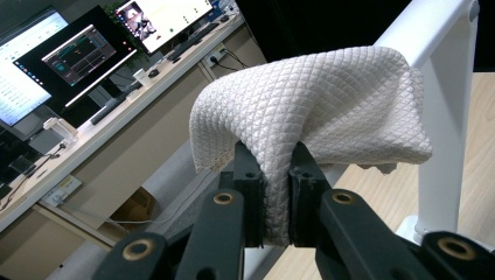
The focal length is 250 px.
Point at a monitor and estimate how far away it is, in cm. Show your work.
Location: (76, 58)
Edges: (38, 87), (115, 25)
Apparent size = sqrt((115 - 38)**2 + (87 - 25)**2) = 99 px
Physical size ~ 61.0 cm
Distance from the camera = focal length * physical size / apparent size = 250 * 61.0 / 99 = 154.0 cm
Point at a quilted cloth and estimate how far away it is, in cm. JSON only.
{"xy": [335, 100], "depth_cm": 10.1}
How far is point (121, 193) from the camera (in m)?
1.541
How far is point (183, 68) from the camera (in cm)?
157.6
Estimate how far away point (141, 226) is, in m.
1.876
